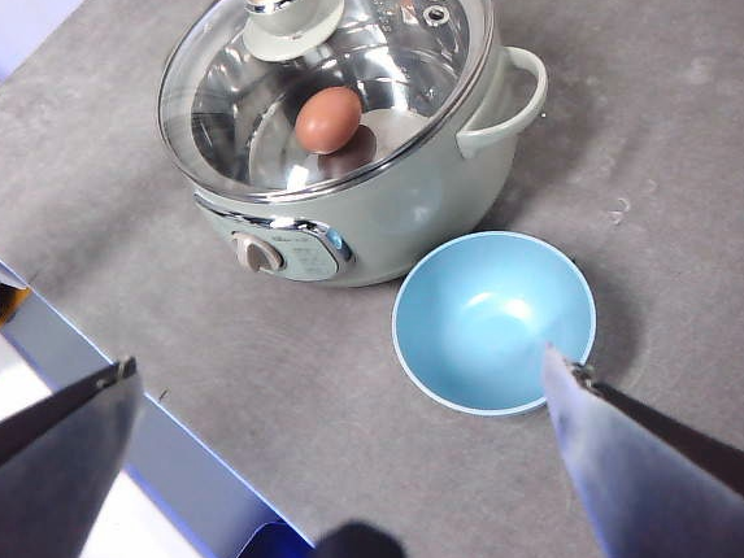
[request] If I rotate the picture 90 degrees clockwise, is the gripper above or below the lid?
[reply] above
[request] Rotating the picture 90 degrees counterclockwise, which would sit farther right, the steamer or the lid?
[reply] the steamer
